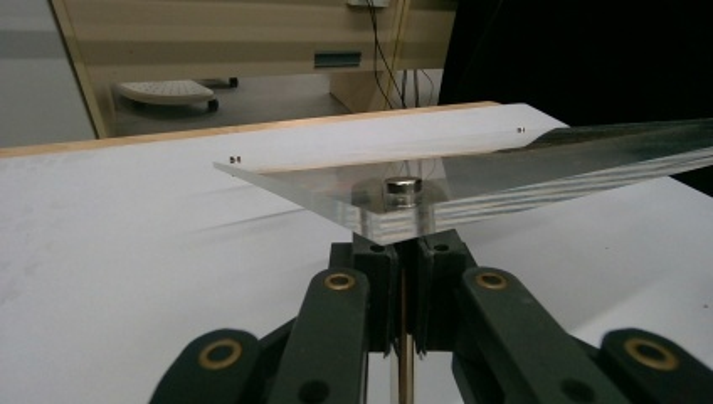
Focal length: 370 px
<question>Find the distance between pixel (x=527, y=233) and the camera.</question>
<answer>About 13.4 in.</answer>
<question>Which one is closer to the lens, pixel (x=244, y=159) or pixel (x=106, y=374), in this image?</question>
<answer>Pixel (x=106, y=374).</answer>
<question>Depth check: which is nearer the camera, pixel (x=126, y=53) or pixel (x=47, y=310)?</question>
<answer>Pixel (x=47, y=310).</answer>
